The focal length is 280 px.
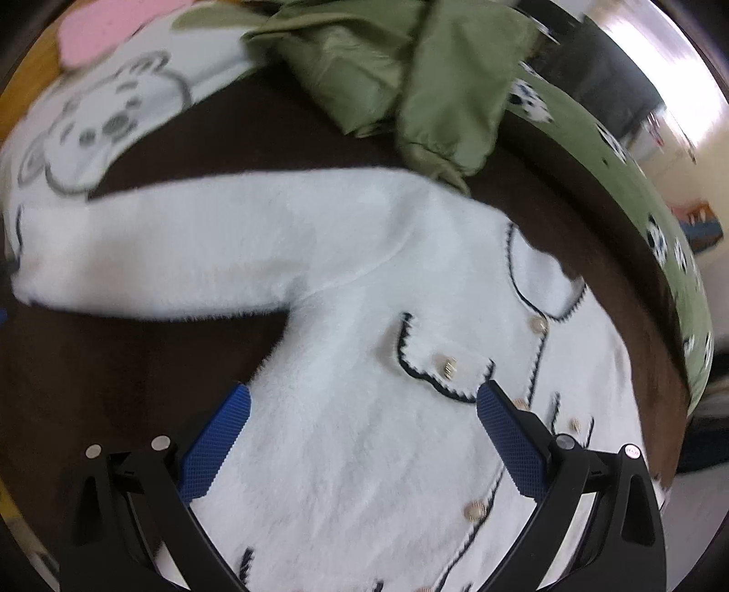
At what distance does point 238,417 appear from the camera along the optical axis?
0.096 m

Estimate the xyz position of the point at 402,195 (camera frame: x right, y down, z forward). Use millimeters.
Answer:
(43, -116, 283)

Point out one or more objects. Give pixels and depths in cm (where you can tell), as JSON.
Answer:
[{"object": "folded olive-green jacket", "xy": [410, 78], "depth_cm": 27.7}, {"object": "grey bear drawing", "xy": [105, 114]}, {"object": "white fluffy cardigan", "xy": [365, 410], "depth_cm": 21.2}]

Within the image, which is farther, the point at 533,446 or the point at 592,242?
the point at 592,242

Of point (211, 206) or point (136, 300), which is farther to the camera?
point (211, 206)

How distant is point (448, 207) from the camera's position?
28.9 centimetres

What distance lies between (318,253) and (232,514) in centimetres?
23.3

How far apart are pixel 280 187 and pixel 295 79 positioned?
0.265 m

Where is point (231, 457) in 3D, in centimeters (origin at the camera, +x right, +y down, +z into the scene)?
(-9.8, 11.5, 16.9)

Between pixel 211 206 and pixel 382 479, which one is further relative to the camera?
pixel 211 206

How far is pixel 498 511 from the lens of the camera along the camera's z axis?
7.93 inches

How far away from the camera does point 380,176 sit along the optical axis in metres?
0.288

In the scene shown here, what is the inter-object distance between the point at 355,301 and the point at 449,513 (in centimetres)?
21.6

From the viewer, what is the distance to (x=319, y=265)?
23.5cm

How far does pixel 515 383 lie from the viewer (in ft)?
0.819

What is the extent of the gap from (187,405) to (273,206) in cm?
19.1

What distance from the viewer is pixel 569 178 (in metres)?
0.355

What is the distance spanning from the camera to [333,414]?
0.677ft
